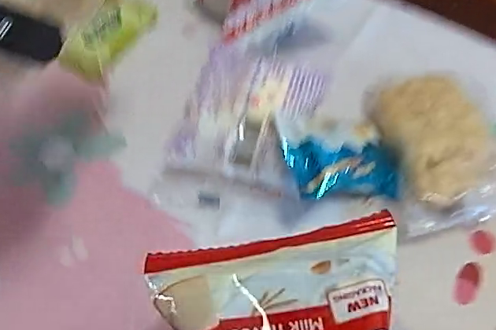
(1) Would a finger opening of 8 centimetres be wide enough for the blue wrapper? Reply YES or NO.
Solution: YES
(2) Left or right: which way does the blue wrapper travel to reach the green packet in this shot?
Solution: left
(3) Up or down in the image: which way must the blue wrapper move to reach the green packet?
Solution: up
